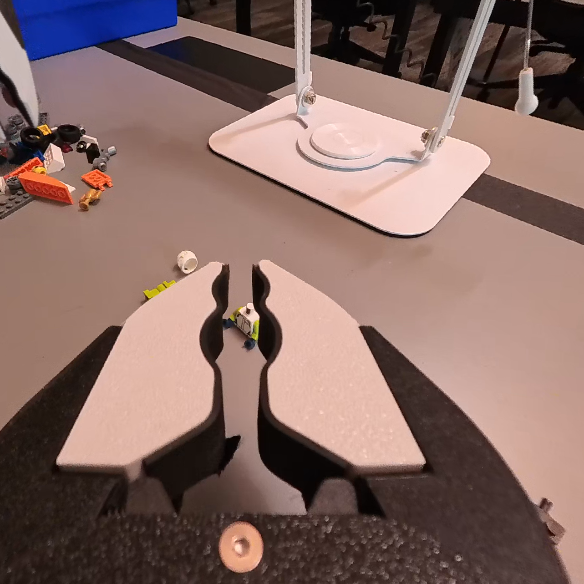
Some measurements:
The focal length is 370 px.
The depth offset of the surface at (72,195) relative to the surface at (443,525) is 226 mm.
The scene depth at the grey table near (78,290) is 221 mm.
From where the picture was taken, the minifigure torso near (246,321) is about 205 mm away.
